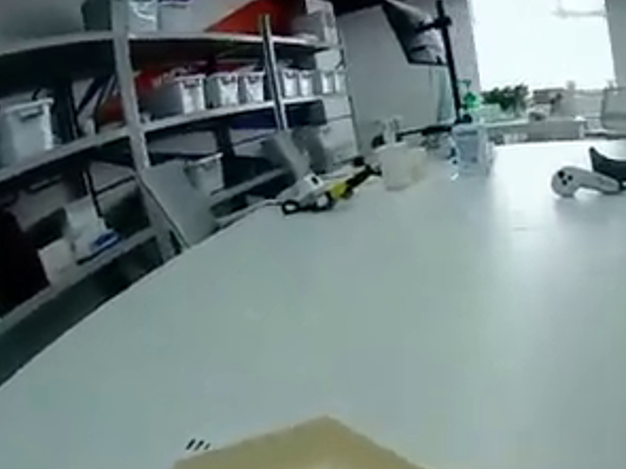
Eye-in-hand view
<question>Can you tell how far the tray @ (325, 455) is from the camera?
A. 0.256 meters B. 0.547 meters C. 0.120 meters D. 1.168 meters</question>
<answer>A</answer>
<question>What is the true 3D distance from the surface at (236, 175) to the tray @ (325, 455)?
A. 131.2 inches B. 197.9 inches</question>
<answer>A</answer>
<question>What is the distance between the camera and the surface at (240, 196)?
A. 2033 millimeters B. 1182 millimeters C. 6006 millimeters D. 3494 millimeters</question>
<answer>D</answer>
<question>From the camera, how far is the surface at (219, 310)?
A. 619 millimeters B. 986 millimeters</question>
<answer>A</answer>
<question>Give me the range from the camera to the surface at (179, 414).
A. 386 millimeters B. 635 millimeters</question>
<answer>A</answer>
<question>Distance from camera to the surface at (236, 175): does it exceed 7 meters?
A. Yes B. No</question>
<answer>B</answer>
